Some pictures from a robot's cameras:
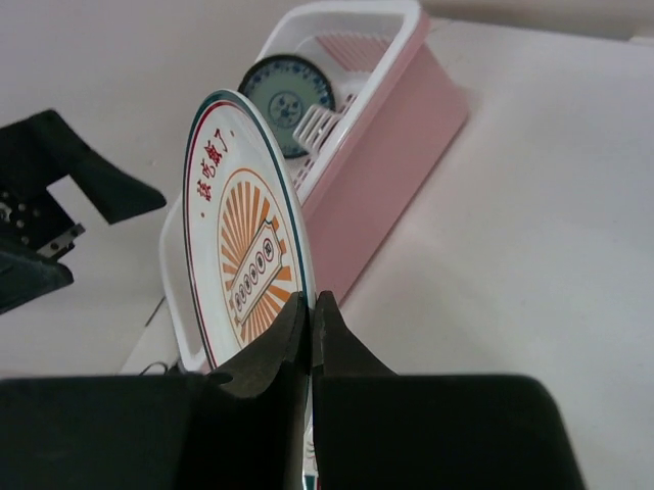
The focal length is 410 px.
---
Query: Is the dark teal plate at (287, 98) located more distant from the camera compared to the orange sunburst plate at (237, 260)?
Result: Yes.
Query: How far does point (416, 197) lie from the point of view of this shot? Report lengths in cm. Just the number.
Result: 47.2
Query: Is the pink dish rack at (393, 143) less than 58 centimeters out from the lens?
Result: Yes.
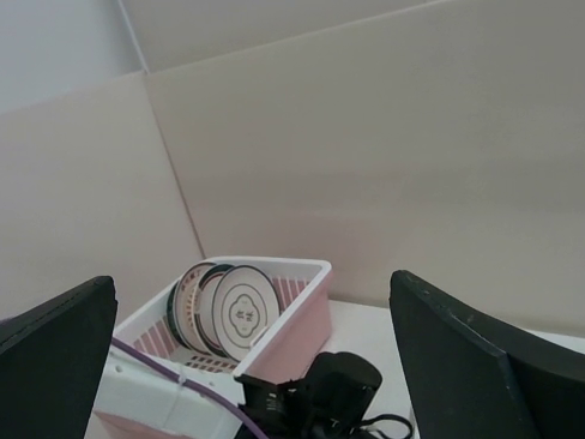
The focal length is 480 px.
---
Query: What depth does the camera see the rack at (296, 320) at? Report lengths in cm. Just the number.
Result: 77.4
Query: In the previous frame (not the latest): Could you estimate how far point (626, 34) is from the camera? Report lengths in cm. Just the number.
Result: 36.0
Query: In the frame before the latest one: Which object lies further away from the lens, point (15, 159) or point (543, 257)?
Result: point (543, 257)
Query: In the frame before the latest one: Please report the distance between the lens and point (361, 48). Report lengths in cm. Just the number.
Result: 48.8
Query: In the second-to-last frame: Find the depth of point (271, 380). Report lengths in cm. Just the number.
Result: 7.1
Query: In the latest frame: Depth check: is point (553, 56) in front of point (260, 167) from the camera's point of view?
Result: Yes.
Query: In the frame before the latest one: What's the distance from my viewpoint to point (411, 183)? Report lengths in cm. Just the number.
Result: 45.2
